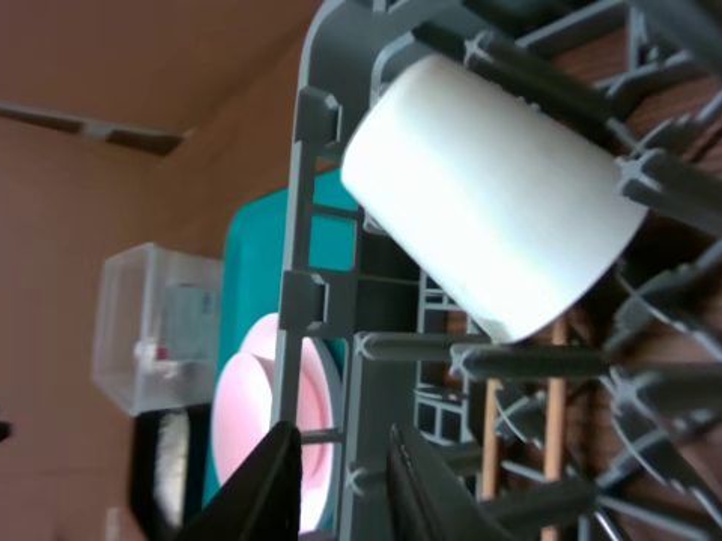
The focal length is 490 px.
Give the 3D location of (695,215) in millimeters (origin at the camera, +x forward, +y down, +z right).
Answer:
(148, -16, 99)

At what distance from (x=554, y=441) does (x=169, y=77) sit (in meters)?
0.655

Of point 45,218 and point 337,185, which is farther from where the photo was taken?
point 45,218

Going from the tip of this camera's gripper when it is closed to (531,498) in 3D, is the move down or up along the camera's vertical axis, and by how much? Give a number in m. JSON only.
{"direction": "down", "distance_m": 0.051}

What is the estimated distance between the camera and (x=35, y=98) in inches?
32.14

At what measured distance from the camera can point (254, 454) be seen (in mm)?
77

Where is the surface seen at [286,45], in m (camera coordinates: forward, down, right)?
(0.528, -0.246, -0.082)

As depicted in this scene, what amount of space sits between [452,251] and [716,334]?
0.351 feet

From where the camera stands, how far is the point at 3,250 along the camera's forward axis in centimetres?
91.3

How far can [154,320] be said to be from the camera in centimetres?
50.0

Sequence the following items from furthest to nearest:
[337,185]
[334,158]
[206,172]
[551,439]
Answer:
[206,172], [337,185], [334,158], [551,439]

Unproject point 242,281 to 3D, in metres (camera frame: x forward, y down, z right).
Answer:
(0.534, 0.012, -0.131)

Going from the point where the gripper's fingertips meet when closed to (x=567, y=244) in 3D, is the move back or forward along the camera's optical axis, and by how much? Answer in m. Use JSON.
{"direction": "forward", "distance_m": 0.049}

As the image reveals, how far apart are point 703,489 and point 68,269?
108.5 centimetres

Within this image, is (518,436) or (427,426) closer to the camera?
(518,436)

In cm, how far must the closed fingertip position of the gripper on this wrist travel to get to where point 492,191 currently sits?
9.0

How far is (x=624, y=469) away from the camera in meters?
0.197

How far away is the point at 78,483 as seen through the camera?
0.970 m

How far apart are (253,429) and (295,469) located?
1.114ft

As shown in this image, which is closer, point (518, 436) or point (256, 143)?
point (518, 436)

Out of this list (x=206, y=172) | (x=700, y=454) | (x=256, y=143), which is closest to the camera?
(x=700, y=454)

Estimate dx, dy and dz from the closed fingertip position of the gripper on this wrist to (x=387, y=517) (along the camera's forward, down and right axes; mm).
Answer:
(169, 99, 18)

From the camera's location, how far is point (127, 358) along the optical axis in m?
0.760

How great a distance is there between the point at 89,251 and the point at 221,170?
527mm

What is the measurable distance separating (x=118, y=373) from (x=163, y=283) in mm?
332

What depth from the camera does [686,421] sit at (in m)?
0.187

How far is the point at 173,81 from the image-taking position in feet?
2.175
